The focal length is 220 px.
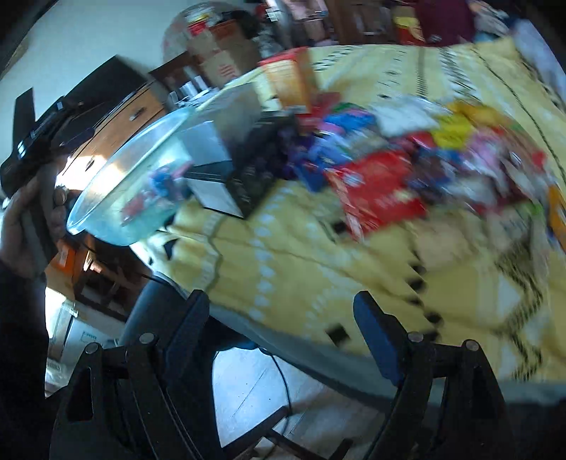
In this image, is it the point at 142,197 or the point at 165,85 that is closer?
the point at 142,197

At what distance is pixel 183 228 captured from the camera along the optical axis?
1.010 feet

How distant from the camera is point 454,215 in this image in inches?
7.08

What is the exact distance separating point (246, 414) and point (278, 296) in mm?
631

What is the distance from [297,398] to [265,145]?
26.71 inches

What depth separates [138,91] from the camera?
0.911 m

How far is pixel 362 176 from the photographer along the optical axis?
0.677 feet

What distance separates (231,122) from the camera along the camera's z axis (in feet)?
0.821

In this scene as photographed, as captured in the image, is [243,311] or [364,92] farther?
[364,92]

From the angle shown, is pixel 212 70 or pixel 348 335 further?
pixel 212 70

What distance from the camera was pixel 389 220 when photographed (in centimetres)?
20.4

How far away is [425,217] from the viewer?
0.195 metres

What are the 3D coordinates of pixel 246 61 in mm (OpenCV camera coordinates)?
(-296, -1409, 1338)

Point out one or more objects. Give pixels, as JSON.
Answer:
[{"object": "bowl", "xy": [117, 184]}]

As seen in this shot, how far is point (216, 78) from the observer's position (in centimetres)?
139.1

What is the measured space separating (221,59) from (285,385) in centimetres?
202.1

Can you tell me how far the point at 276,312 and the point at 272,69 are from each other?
40.6cm

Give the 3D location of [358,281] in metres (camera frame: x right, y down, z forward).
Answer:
(0.070, 0.043, 0.188)
